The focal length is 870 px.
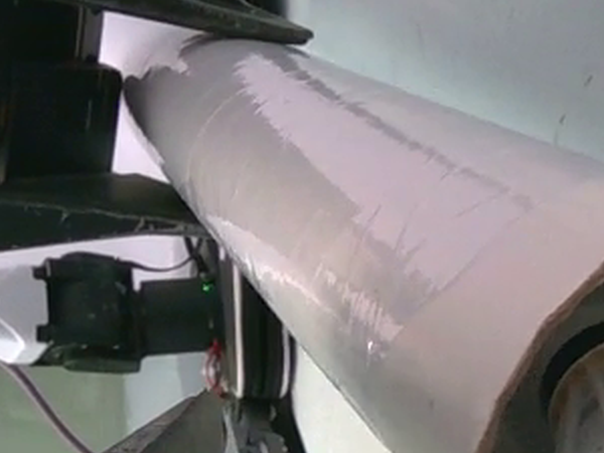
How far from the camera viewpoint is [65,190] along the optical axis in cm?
31.4

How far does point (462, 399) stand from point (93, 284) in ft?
1.99

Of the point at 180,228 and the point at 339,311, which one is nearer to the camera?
the point at 339,311

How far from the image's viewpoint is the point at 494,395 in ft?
0.32

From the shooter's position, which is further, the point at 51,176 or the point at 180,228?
the point at 51,176

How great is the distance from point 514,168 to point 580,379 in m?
0.03

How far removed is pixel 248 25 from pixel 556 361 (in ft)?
0.64

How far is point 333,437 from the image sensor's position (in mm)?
457

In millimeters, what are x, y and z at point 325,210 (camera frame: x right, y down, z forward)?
(5, -3, 163)

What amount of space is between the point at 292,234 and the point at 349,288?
33 mm

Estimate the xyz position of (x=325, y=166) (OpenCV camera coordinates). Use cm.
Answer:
(0.5, -1.2, 17.4)

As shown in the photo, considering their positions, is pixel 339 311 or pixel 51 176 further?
pixel 51 176

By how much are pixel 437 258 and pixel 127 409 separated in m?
1.10

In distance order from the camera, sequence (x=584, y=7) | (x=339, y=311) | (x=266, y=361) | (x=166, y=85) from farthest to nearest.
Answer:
1. (x=266, y=361)
2. (x=166, y=85)
3. (x=584, y=7)
4. (x=339, y=311)

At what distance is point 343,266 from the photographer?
14.8 centimetres

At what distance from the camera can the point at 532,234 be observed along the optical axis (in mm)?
111

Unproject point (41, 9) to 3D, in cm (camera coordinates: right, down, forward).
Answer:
(-8.4, -7.0, 30.9)

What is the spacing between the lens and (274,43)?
11.47 inches

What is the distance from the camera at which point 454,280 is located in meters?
0.12

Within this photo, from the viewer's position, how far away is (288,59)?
25.8 cm

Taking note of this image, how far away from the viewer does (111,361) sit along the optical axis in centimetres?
69.0

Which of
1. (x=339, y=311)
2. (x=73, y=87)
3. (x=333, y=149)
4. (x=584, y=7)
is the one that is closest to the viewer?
(x=339, y=311)

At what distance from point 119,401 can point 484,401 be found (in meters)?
1.15
